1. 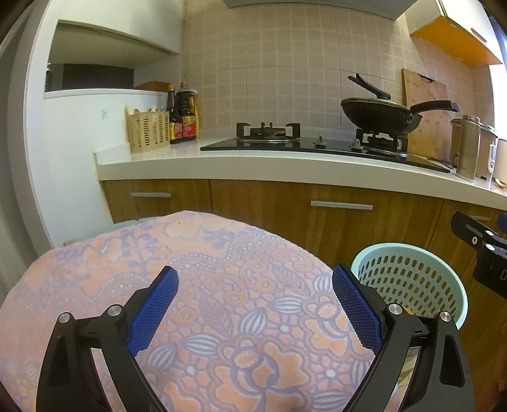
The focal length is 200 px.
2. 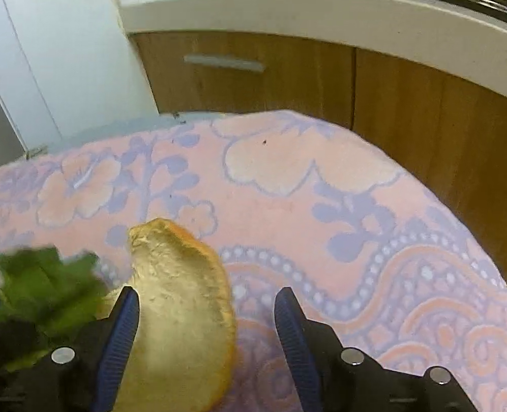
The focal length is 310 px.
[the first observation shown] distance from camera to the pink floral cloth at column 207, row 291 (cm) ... 22.1
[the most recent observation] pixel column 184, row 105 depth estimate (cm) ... 50.7
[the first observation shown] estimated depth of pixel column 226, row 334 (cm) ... 16.8
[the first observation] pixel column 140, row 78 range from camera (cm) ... 88.9
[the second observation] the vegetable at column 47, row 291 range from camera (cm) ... 10.5
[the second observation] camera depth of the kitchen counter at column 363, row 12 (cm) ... 21.6
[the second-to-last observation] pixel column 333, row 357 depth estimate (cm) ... 13.7
